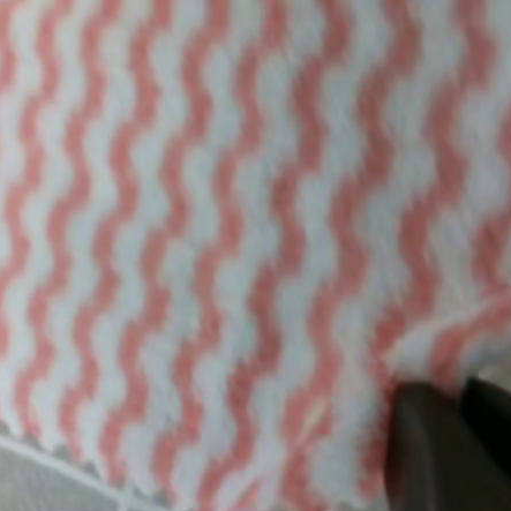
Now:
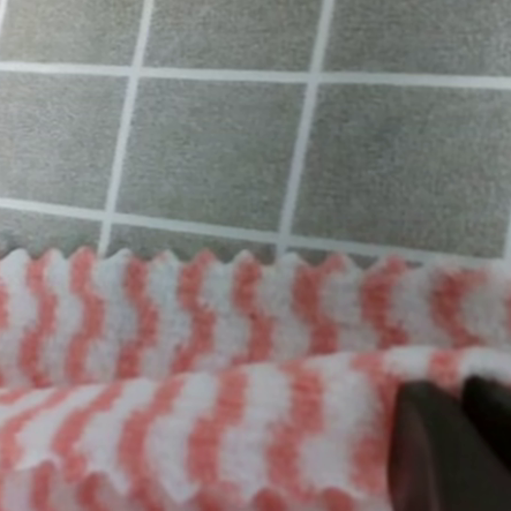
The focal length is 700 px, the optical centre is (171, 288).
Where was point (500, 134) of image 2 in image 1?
out of view
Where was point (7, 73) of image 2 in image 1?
out of view
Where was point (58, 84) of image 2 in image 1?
out of view
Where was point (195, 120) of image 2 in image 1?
out of view
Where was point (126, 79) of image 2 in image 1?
out of view
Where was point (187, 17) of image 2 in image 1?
out of view
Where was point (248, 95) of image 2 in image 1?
out of view
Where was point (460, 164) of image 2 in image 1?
out of view
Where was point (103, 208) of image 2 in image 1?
out of view
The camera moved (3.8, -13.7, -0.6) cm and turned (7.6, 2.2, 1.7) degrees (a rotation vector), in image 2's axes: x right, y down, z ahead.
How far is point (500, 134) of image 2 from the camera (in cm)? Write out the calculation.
In image 1: out of view, so can't triangulate
Depth ≈ 14.6 cm
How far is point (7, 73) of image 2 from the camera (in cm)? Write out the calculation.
In image 1: out of view, so can't triangulate
Depth ≈ 19.7 cm
